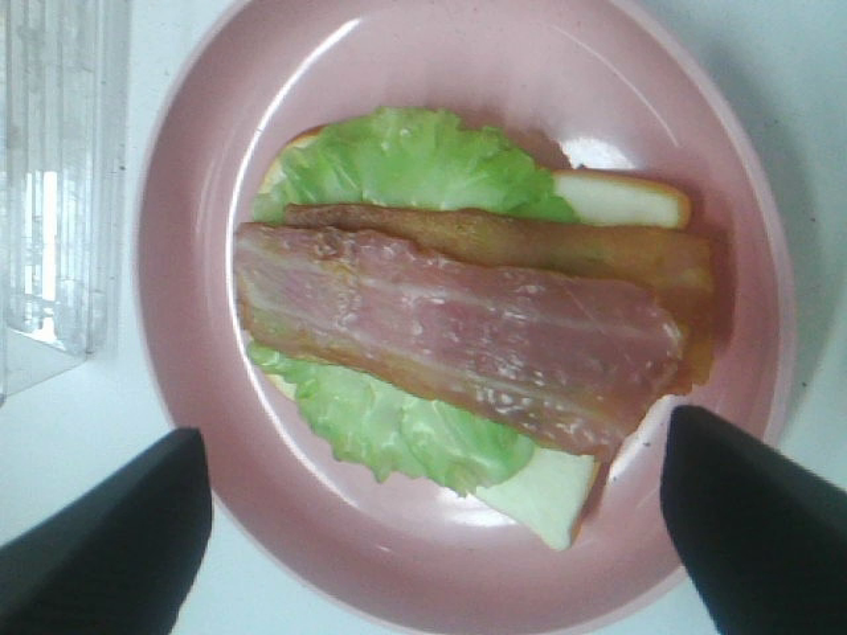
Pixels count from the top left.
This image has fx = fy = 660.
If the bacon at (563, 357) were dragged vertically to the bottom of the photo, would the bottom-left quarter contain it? no
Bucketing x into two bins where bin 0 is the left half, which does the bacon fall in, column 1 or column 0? column 1
